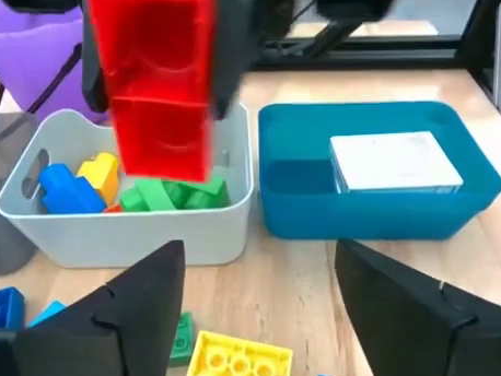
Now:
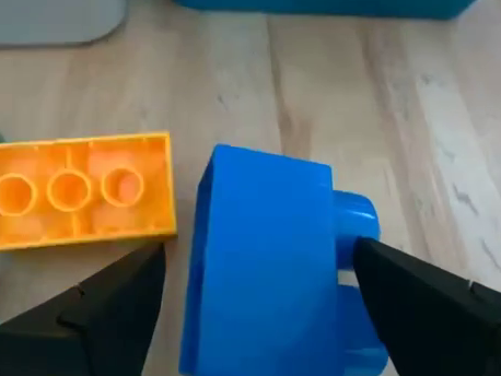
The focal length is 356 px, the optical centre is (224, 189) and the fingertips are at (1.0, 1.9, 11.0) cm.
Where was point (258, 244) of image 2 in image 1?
out of view
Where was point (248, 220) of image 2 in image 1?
out of view
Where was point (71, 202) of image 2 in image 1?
[238, 371]
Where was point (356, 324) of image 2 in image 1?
out of view
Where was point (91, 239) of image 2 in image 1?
out of view
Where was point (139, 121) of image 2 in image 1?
[255, 313]
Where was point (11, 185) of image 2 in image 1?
[216, 356]
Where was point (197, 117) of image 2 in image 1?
[287, 311]
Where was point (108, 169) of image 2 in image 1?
[259, 363]
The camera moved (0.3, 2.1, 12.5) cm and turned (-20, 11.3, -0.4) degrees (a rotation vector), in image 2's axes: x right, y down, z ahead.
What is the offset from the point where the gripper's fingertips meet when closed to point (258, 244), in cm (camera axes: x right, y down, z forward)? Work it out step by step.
In image 1: out of view, so can't triangulate
Depth by eye ≈ 8.9 cm
Right of the camera = (x - centre x) × depth / focal length = (258 - 224) × 8.9 / 356 = 0.9 cm
Down from the camera = (y - centre y) × depth / focal length = (244 - 189) × 8.9 / 356 = 1.4 cm
Offset = (right, down, depth) - fingertips = (0.9, 1.4, 8.9) - (1.0, 1.9, 11.0) = (-0.1, -0.5, -2.1) cm
If I closed now, would that point be between the fingertips? maybe
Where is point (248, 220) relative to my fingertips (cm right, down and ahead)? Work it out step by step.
In image 1: out of view, so can't triangulate
Depth by eye ≈ 9.1 cm
Right of the camera = (x - centre x) × depth / focal length = (248 - 224) × 9.1 / 356 = 0.6 cm
Down from the camera = (y - centre y) × depth / focal length = (220 - 189) × 9.1 / 356 = 0.8 cm
Offset = (right, down, depth) - fingertips = (0.6, 0.8, 9.1) - (1.0, 1.9, 11.0) = (-0.4, -1.1, -1.9) cm
If I closed now, would that point be between the fingertips? maybe
